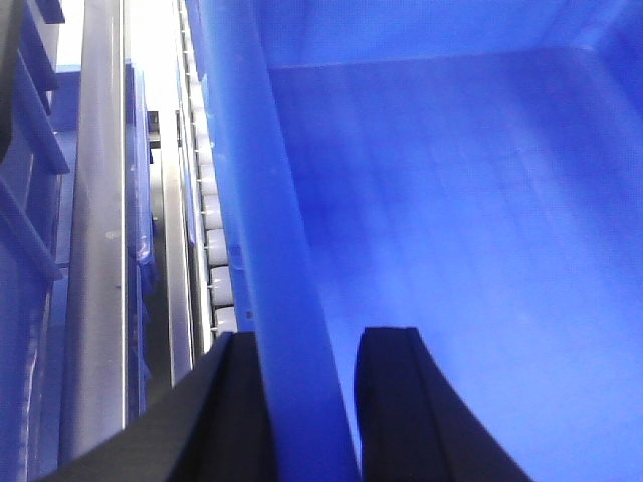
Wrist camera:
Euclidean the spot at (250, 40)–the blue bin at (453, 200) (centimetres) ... 20.7
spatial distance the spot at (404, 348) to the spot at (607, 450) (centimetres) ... 23.5
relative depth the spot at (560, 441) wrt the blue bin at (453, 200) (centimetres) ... -5.7
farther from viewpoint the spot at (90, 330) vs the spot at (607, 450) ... spot at (90, 330)
